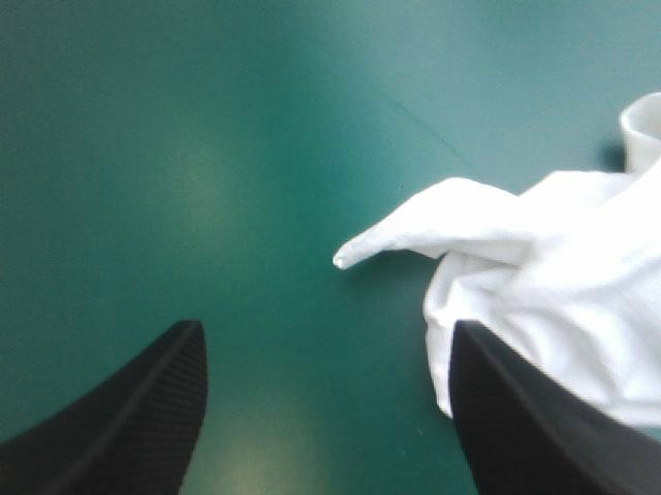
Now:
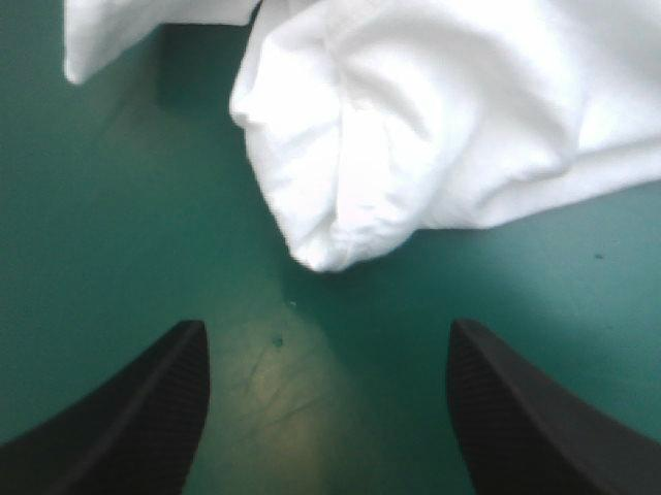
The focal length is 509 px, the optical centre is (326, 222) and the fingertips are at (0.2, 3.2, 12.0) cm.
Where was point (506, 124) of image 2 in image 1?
[584, 372]
